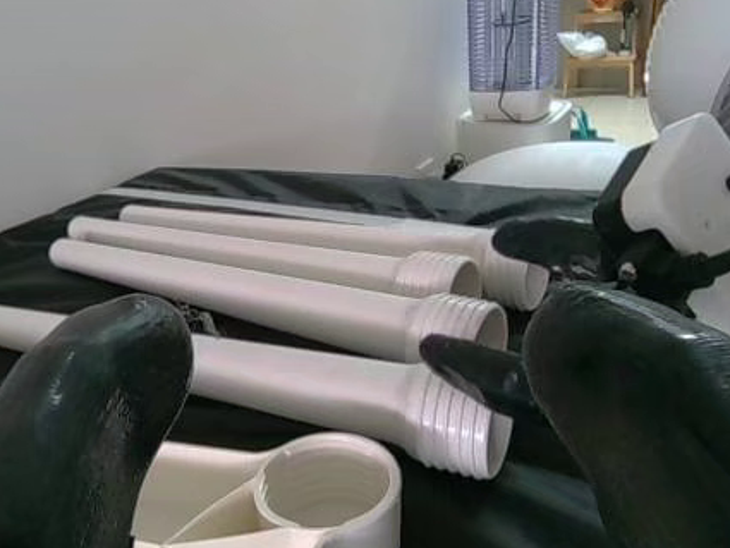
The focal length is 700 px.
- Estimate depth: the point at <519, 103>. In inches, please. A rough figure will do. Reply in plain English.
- The range from the camera to the point at <519, 103> is 50 in.
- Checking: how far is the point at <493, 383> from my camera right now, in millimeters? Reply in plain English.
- The point at <493, 383> is at a depth of 281 mm.
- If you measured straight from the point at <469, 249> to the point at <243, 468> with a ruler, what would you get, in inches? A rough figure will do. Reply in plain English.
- The distance of the point at <469, 249> from the point at <243, 468> is about 9 in.
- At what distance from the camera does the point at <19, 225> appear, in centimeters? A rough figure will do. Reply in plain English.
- In camera coordinates, the point at <19, 225> has a depth of 64 cm.
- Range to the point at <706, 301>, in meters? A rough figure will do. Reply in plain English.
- The camera sees the point at <706, 301> at a depth of 0.25 m.
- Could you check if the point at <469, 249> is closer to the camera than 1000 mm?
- yes
